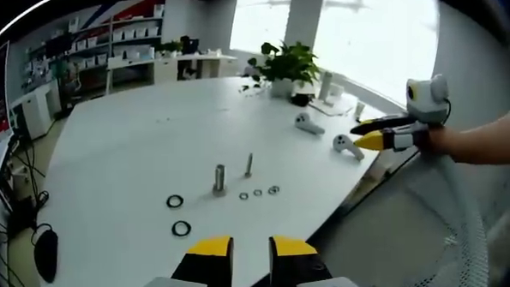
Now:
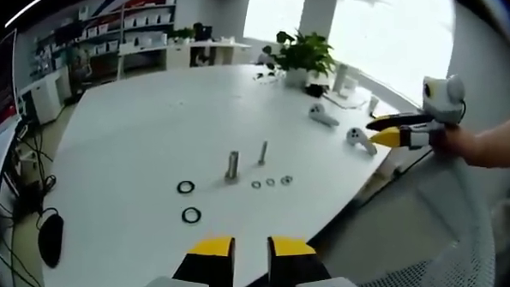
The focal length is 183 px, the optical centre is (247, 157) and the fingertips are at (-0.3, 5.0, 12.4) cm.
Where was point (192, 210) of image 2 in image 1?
[182, 223]
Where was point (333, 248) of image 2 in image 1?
[323, 254]
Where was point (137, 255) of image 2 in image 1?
[129, 268]
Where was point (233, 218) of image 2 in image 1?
[223, 230]
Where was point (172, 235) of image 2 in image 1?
[163, 248]
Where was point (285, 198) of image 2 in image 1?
[273, 207]
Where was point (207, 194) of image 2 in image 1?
[196, 208]
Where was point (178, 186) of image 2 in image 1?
[167, 200]
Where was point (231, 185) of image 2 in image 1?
[218, 198]
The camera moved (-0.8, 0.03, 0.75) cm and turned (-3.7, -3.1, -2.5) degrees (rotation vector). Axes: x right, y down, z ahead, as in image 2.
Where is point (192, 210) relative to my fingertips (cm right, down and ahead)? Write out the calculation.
Same point in image 1: (182, 223)
Lens distortion: small
Corrected for the turn = (182, 223) rotated by (3.7, 3.1, 2.5) degrees = (192, 206)
Disparity in y = 206 - 210 = -4 px, too small to triangulate
Depth by eye ~ 31.1 cm
Right of the camera ~ -10.1 cm
Down from the camera ~ 9.6 cm
Offset = (right, down, depth) - fingertips = (-10.1, 9.6, 31.1) - (-0.3, 5.0, 12.4) = (-9.8, 4.6, 18.7) cm
Between the fingers? no
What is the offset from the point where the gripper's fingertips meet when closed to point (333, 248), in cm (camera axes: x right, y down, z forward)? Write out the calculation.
Same point in image 1: (323, 254)
Lens distortion: too large to triangulate
Depth by eye ~ 26.8 cm
Right of the camera ~ 15.0 cm
Down from the camera ~ 15.9 cm
Offset = (right, down, depth) - fingertips = (15.0, 15.9, 26.8) - (-0.3, 5.0, 12.4) = (15.3, 10.9, 14.4) cm
Between the fingers? no
